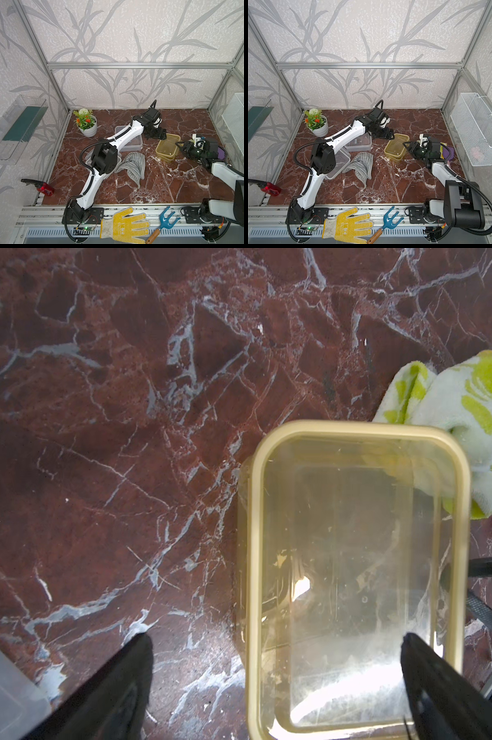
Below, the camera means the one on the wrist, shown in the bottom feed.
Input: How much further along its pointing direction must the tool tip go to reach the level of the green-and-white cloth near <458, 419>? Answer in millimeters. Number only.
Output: 144
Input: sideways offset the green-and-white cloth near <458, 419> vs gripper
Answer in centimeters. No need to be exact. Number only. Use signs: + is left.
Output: -13
